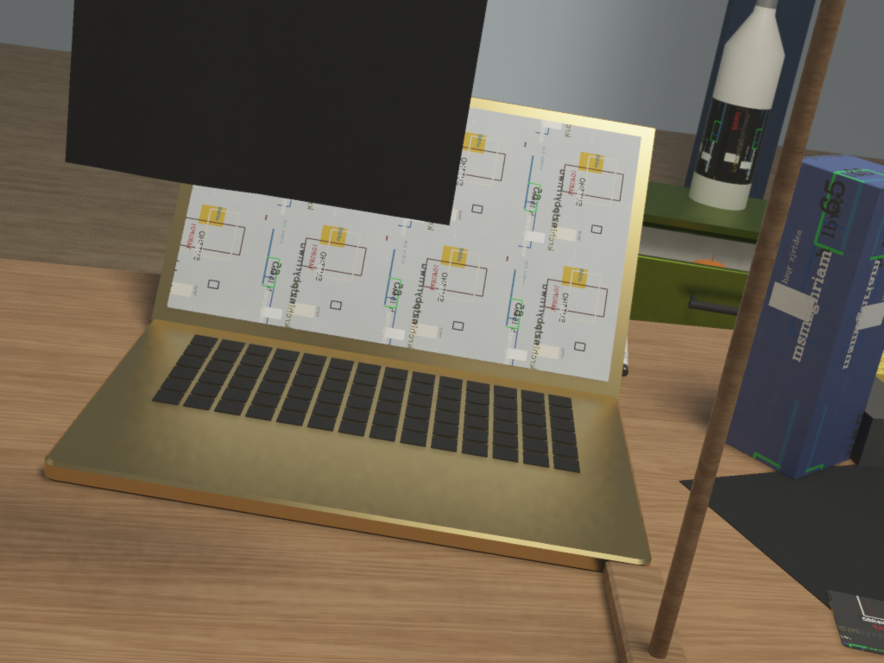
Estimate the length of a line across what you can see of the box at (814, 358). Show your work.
Physical size ~ 21.2 cm
Opposite edges: (783, 474), (868, 161)
Size in the image = sqrt((868 - 783)**2 + (474 - 161)**2) = 324 px
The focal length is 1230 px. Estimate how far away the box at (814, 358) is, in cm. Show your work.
Depth = focal length * physical size / size in the image = 1230 * 21.2 / 324 = 80.5 cm
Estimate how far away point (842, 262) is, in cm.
76.5
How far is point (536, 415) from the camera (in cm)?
81.1
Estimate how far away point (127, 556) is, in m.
0.61
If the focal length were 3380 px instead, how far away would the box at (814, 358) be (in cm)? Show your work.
Depth = focal length * physical size / size in the image = 3380 * 21.2 / 324 = 221.2 cm
